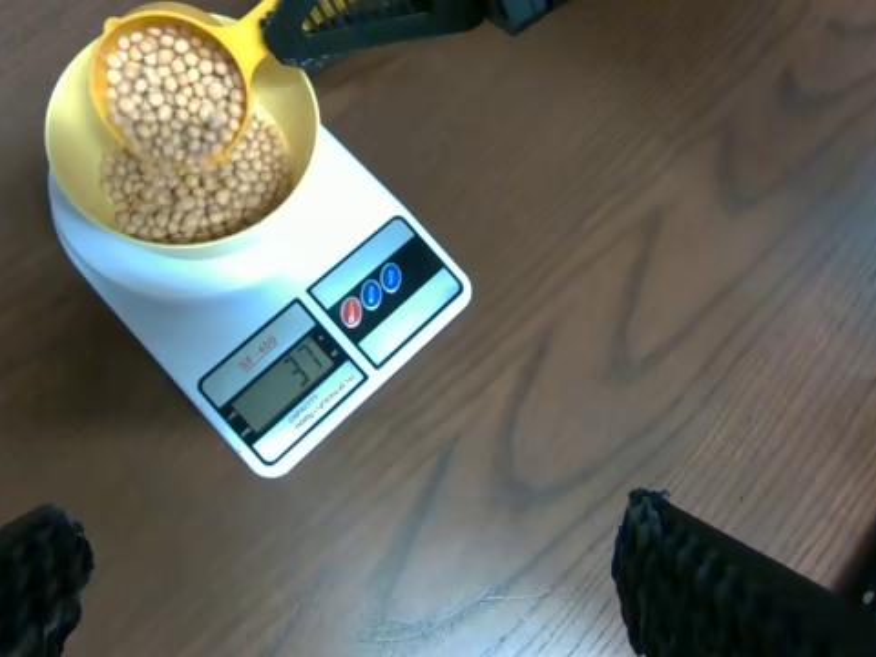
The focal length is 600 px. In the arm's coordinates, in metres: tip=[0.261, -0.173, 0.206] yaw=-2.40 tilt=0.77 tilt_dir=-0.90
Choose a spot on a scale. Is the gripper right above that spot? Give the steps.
Scale: at (367, 201)
Going straight down, the gripper lands at: (317, 526)
Error right in the image ~ 0.022 m
Error up in the image ~ 0.169 m
Image right, in the arm's axes = (cos(yaw), sin(yaw)) = (cos(-2.40), sin(-2.40)) = (-0.737, -0.675)
Image up, in the arm's axes = (-sin(yaw), cos(yaw)) = (0.675, -0.737)
Move = error right * image right + error up * image up = 0.022 * (-0.737, -0.675) + 0.169 * (0.675, -0.737) = (0.098, -0.139) m
New position = tip + move = (0.261, -0.173) + (0.098, -0.139) = (0.359, -0.312) m
Distance to move = sqrt(0.098**2 + (-0.139)**2) = 0.170 m
Lined up (within 0.02 m)? 0.170 >= 0.02, so no
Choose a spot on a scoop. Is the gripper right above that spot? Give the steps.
Scoop: at (247, 52)
Going straight down, the gripper lands at: (317, 526)
Error right in the image ~ -0.035 m
Error up in the image ~ 0.176 m
Image right, in the arm's axes = (cos(yaw), sin(yaw)) = (cos(-2.40), sin(-2.40)) = (-0.737, -0.675)
Image up, in the arm's axes = (-sin(yaw), cos(yaw)) = (0.675, -0.737)
Move = error right * image right + error up * image up = -0.035 * (-0.737, -0.675) + 0.176 * (0.675, -0.737) = (0.145, -0.106) m
New position = tip + move = (0.261, -0.173) + (0.145, -0.106) = (0.406, -0.279) m
Distance to move = sqrt(0.145**2 + (-0.106)**2) = 0.180 m
Lined up (within 0.02 m)? 0.180 >= 0.02, so no
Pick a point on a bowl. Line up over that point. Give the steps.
Bowl: at (296, 126)
Going straight down, the gripper lands at: (317, 526)
Error right in the image ~ -0.017 m
Error up in the image ~ 0.185 m
Image right, in the arm's axes = (cos(yaw), sin(yaw)) = (cos(-2.40), sin(-2.40)) = (-0.737, -0.675)
Image up, in the arm's axes = (-sin(yaw), cos(yaw)) = (0.675, -0.737)
Move = error right * image right + error up * image up = -0.017 * (-0.737, -0.675) + 0.185 * (0.675, -0.737) = (0.137, -0.125) m
New position = tip + move = (0.261, -0.173) + (0.137, -0.125) = (0.398, -0.298) m
Distance to move = sqrt(0.137**2 + (-0.125)**2) = 0.185 m
Lined up already (within 0.02 m)? 0.185 >= 0.02, so no
